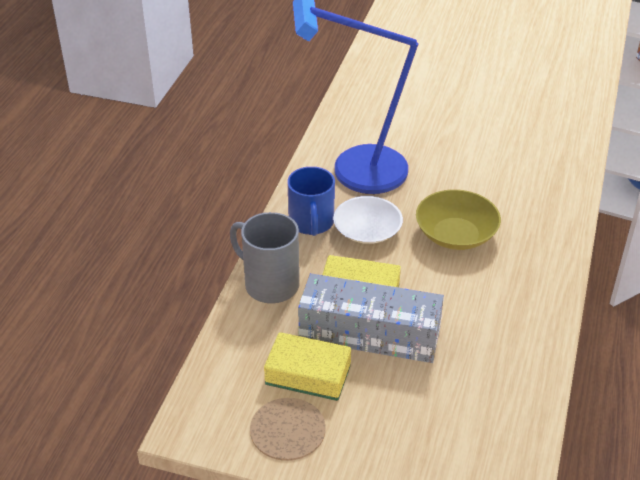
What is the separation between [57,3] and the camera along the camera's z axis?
10.823ft

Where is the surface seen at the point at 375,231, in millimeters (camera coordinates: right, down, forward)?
(89, -14, 1638)

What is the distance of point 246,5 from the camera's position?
3.979 metres

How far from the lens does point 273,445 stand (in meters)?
1.330

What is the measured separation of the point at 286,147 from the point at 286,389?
197.0cm

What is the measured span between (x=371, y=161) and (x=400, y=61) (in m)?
0.360

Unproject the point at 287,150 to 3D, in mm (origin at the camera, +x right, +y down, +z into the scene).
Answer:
(-104, -287, 3295)

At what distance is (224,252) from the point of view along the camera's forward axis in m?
2.939

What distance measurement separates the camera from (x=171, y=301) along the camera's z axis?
2.795 m

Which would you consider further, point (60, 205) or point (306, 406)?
point (60, 205)

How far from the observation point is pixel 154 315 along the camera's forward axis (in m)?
2.756

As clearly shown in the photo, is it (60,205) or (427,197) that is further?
(60,205)

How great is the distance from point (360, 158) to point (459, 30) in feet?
1.638

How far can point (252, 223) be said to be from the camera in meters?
1.509

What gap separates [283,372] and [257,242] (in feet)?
0.793

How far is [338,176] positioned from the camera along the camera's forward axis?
1727 mm

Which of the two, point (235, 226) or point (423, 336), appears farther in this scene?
point (235, 226)

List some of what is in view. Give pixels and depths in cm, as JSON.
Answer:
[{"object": "bowl", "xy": [368, 219], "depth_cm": 165.9}, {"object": "box", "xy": [371, 317], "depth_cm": 141.0}]
